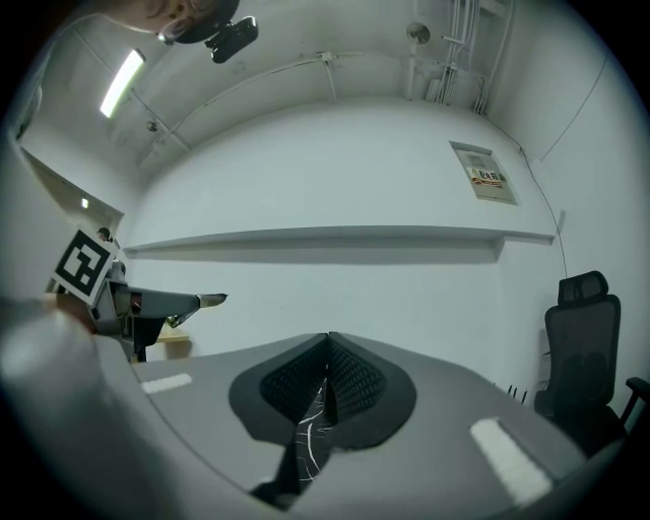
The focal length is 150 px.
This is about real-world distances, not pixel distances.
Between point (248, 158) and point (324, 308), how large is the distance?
1.300 metres

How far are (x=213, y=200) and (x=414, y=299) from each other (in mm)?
1527

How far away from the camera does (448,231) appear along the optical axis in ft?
2.176

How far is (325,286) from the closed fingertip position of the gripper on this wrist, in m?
0.726

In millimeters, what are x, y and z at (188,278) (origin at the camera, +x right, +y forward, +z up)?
(-1182, 1060, -179)

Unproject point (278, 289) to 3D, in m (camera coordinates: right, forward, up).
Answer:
(-0.274, 0.872, -0.188)

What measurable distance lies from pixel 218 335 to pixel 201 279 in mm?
468

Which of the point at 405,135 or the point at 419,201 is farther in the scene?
the point at 405,135

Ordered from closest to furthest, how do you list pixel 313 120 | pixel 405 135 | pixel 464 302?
pixel 464 302
pixel 405 135
pixel 313 120

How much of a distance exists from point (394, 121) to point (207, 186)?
1663mm

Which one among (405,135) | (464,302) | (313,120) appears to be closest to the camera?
(464,302)

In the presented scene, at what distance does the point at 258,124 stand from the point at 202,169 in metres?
0.773

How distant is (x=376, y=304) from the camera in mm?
748

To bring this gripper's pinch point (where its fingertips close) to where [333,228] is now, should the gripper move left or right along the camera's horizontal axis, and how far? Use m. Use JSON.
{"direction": "right", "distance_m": 0.048}

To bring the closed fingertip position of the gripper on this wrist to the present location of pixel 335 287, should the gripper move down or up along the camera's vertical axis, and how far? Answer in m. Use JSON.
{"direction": "down", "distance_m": 0.107}

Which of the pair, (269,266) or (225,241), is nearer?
(269,266)

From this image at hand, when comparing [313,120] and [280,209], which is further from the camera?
[313,120]

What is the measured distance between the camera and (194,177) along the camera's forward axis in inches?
49.29

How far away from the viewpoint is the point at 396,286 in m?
0.749

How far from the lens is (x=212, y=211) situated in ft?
3.197

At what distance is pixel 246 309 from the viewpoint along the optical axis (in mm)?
878

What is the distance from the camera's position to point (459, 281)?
679 millimetres

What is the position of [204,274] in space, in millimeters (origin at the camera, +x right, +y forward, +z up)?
(-953, 1027, -131)

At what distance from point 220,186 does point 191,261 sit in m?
0.702

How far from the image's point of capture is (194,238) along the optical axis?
3.213ft

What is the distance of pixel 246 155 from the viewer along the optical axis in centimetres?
109.9

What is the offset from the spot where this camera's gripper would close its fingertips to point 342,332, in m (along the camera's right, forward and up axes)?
(0.096, 0.631, -0.329)
